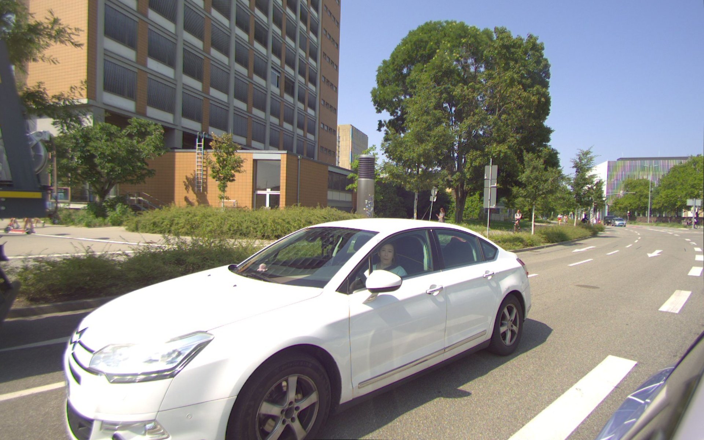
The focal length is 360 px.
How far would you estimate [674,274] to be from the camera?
9.93 m

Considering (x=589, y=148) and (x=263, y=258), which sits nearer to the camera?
(x=263, y=258)

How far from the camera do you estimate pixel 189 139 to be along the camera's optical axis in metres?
33.8

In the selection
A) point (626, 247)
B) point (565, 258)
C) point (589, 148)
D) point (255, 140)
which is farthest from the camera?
point (255, 140)

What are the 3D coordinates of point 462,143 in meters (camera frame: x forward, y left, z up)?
(30.33, -9.57, 5.76)

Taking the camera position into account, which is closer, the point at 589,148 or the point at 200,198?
the point at 200,198

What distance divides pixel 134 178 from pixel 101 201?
11.3 feet

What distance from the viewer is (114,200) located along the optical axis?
2420 centimetres

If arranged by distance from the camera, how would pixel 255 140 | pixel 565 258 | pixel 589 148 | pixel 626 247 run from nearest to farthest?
pixel 565 258
pixel 626 247
pixel 589 148
pixel 255 140

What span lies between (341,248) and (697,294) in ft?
25.0

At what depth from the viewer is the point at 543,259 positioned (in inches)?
517

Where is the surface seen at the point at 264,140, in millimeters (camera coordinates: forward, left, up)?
(43174, 9776, 8618)

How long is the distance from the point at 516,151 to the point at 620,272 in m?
26.1

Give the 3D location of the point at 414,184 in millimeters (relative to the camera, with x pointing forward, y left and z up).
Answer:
(12400, -2274, 1023)

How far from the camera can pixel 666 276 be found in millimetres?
9427

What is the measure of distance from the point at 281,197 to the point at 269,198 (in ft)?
3.71

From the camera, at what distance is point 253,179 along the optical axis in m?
25.2

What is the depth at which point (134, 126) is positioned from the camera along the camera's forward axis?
2343 cm

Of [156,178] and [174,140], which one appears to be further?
[174,140]

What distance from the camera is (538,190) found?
2078cm

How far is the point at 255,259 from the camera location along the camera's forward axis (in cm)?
379

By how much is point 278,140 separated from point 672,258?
40.1 meters

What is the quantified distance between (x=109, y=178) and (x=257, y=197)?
9135 mm
